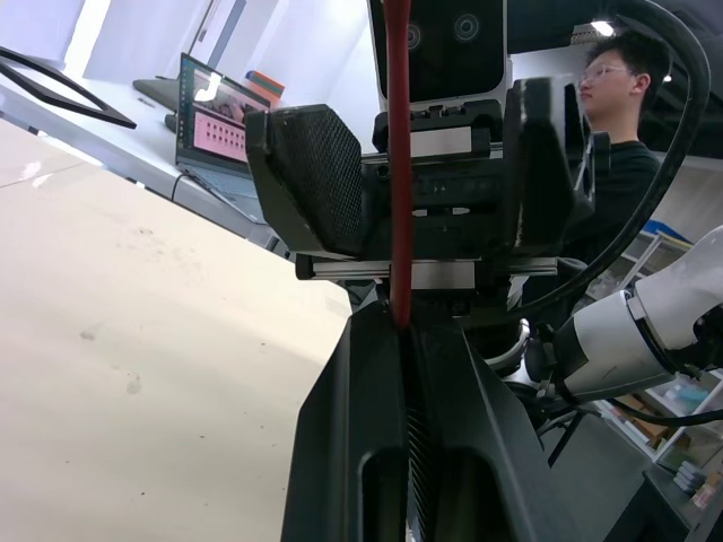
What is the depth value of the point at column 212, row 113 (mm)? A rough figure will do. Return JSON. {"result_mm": 938}
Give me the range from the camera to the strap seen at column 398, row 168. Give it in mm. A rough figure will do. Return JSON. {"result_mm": 73}
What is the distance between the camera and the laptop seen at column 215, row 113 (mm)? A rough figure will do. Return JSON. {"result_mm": 943}
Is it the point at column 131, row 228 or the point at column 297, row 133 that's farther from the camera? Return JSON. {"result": "point at column 131, row 228"}
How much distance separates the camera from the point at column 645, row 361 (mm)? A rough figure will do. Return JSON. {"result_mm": 269}
